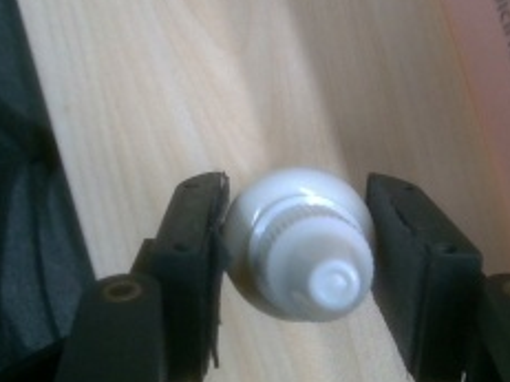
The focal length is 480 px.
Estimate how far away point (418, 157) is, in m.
0.16
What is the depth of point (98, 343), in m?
0.06
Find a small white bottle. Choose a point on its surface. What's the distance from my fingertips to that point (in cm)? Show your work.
Where the fingertips would meet: pixel (286, 216), depth ~ 11.2 cm
Small white bottle: pixel (299, 224), depth ~ 7.9 cm
Ahead = object depth - fingertip depth = 7.9 - 11.2 = -3.3 cm
Right of the fingertips ~ 0.0 cm
Down from the fingertips ~ -0.1 cm
Straight-line distance = sqrt(ahead**2 + right**2 + down**2) = sqrt((-3.3)**2 + 0.0**2 + (-0.1)**2) = 3.3 cm
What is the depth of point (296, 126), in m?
0.15
